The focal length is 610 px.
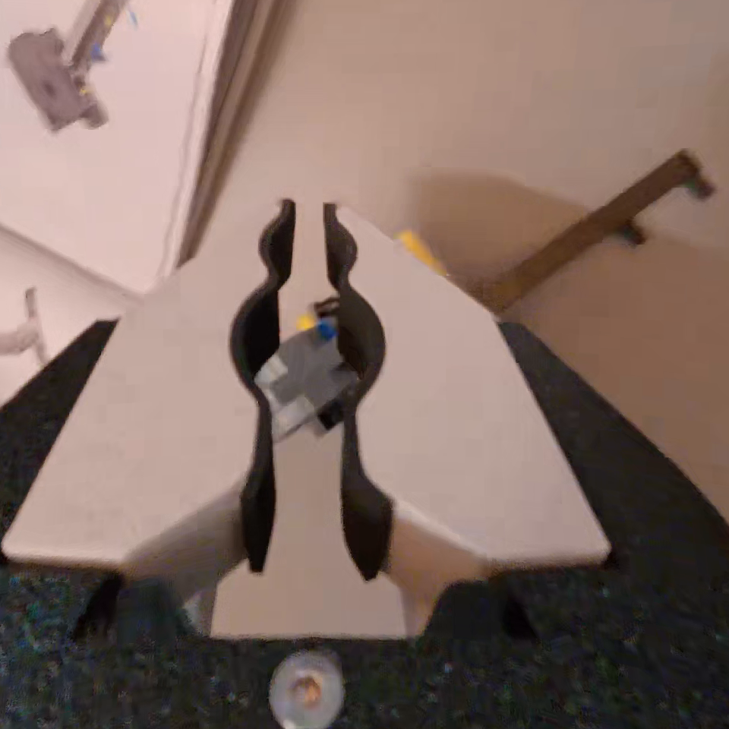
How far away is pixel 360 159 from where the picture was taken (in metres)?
0.209

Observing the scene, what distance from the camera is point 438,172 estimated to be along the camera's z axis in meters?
0.206

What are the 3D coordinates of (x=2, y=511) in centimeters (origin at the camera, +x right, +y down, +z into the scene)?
(-4.1, 1.6, 6.8)

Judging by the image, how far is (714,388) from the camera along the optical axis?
0.703ft

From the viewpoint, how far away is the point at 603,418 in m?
0.085

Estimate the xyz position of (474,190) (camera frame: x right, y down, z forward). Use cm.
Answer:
(3.6, -6.2, 20.6)

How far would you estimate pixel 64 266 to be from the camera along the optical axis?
0.745 ft

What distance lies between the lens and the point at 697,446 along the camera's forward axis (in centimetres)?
22.1

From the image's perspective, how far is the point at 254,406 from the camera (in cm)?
8.2

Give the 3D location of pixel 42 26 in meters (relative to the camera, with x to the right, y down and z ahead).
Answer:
(-0.110, -0.115, 0.183)

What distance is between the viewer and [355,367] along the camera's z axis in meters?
0.112

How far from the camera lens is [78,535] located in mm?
67
